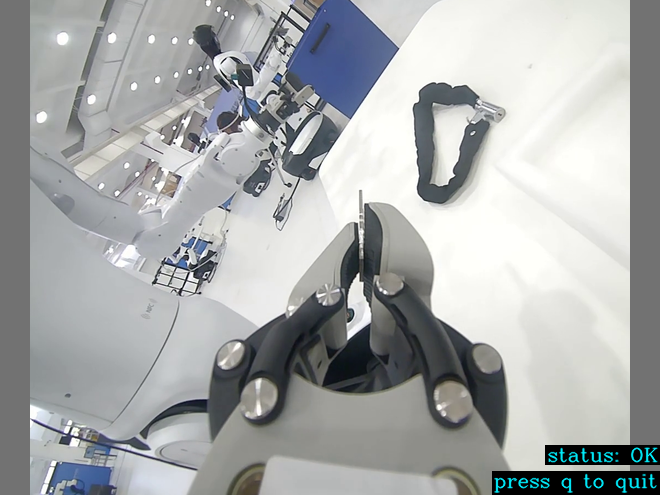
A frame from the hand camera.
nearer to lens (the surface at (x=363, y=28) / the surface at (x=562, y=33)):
The surface at (x=562, y=33)
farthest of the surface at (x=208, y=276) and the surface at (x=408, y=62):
The surface at (x=208, y=276)
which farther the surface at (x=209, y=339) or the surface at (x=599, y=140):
The surface at (x=209, y=339)
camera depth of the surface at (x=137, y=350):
384 mm
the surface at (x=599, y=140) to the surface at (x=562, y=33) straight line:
200 mm
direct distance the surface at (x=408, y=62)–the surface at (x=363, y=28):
743 mm
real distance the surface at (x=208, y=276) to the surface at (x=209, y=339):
4328 mm
